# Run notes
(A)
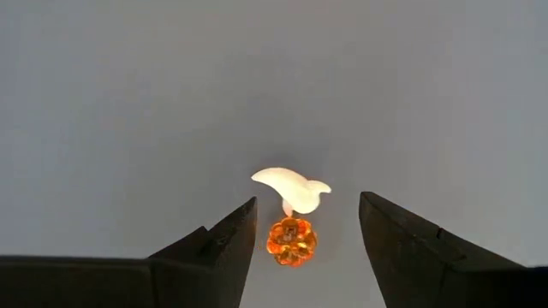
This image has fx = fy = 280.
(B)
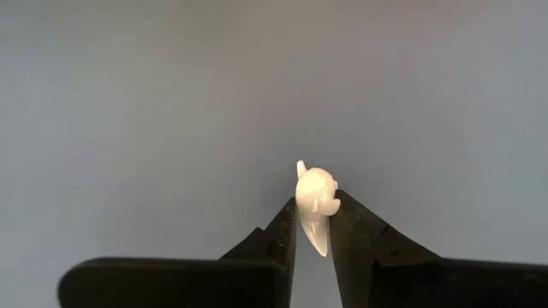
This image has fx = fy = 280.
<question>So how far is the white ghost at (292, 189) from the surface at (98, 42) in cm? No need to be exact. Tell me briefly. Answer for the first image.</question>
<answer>Somewhere around 10 centimetres.</answer>
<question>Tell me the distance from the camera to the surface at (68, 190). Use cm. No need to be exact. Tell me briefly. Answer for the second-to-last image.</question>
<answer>The camera is 12 centimetres from the surface at (68, 190).</answer>
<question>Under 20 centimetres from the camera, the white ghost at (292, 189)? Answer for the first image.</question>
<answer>yep</answer>
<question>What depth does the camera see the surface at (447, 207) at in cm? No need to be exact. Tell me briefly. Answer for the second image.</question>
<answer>About 11 centimetres.</answer>
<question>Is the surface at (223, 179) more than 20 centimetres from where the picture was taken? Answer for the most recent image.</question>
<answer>nope</answer>
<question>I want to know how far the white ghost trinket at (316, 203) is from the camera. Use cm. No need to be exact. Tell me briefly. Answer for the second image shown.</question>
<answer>Approximately 10 centimetres.</answer>
